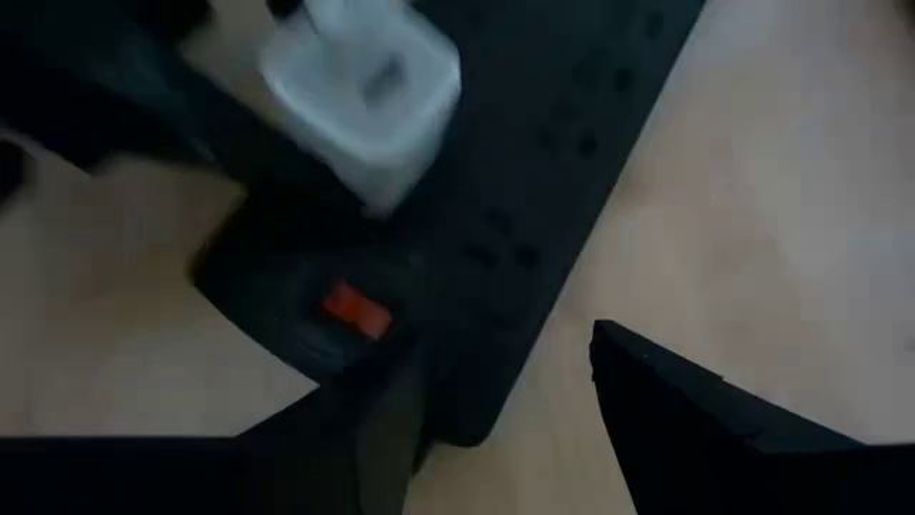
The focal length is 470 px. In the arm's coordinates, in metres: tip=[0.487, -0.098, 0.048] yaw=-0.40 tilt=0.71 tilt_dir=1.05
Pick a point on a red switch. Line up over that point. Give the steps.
Red switch: at (352, 311)
Spot straight below the gripper: (488, 355)
Error right in the image ≈ -0.041 m
Error up in the image ≈ 0.011 m
Image right, in the arm's axes = (cos(yaw), sin(yaw)) = (cos(-0.40), sin(-0.40)) = (0.921, -0.389)
Image up, in the arm's axes = (-sin(yaw), cos(yaw)) = (0.389, 0.921)
Move = error right * image right + error up * image up = -0.041 * (0.921, -0.389) + 0.011 * (0.389, 0.921) = (-0.033, 0.026) m
Goal = tip + move = (0.487, -0.098) + (-0.033, 0.026) = (0.454, -0.072) m
Distance to move = sqrt((-0.033)^2 + 0.026^2) = 0.042 m
Lined up to begin with (within 0.02 m)? 0.042 >= 0.02, so no
